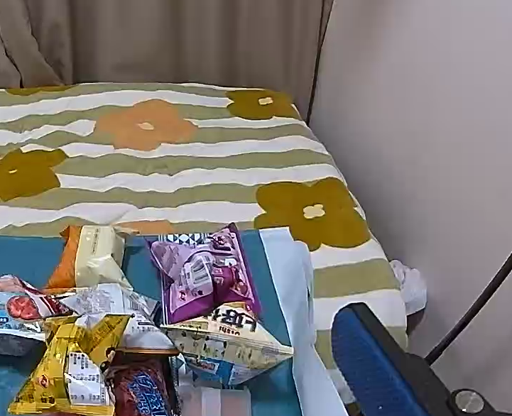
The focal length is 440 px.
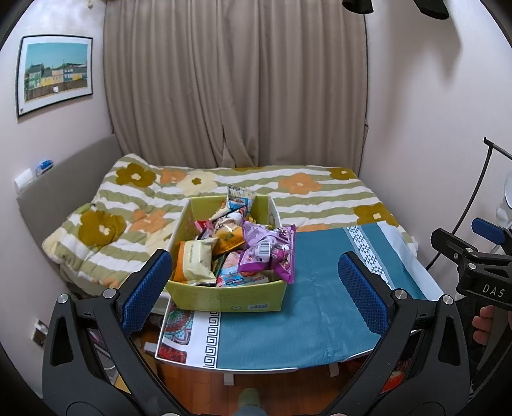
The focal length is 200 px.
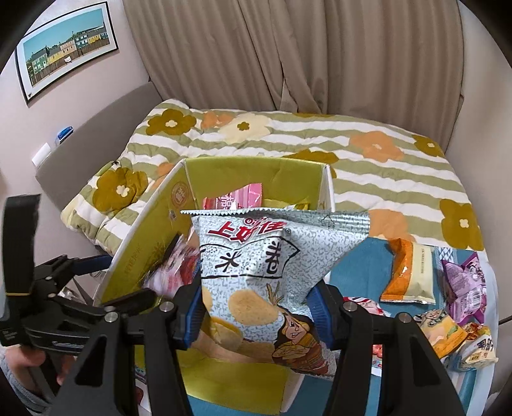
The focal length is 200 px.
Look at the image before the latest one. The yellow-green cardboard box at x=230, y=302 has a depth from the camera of 34.7 centimetres.
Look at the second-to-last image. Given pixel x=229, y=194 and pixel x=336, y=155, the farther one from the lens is pixel x=336, y=155.
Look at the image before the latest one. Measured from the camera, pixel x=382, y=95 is 107.0 centimetres away.
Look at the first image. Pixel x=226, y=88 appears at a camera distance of 143.9 centimetres.
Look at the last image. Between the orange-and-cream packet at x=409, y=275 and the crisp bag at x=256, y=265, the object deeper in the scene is the orange-and-cream packet.
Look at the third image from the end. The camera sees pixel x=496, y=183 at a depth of 75.5 centimetres.
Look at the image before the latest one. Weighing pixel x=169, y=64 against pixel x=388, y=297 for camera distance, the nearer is pixel x=388, y=297.
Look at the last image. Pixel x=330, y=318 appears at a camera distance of 7.1 centimetres.
